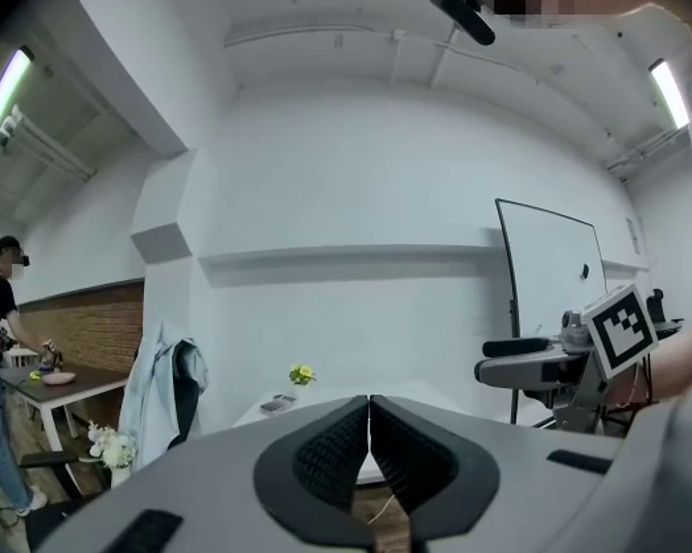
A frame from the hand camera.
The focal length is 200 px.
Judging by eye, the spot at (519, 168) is 1180 millimetres from the camera.
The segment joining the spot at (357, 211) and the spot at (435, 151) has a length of 745 millimetres.
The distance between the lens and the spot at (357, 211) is 1038 millimetres.
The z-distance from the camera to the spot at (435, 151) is 1158 millimetres.
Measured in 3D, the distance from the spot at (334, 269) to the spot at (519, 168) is 1693 millimetres.
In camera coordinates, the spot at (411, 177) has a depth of 1098 millimetres.
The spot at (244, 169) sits 1092 millimetres from the camera.
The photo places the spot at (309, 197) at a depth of 1053 millimetres.
